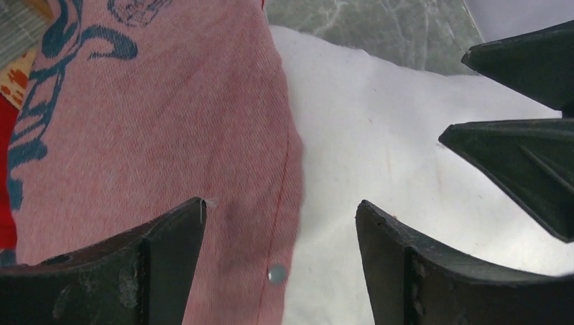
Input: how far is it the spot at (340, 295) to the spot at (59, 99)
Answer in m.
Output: 0.235 meters
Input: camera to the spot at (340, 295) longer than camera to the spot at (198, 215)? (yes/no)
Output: yes
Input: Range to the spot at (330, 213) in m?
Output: 0.202 meters
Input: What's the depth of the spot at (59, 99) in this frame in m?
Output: 0.216 meters
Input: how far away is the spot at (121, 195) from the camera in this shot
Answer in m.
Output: 0.184 meters
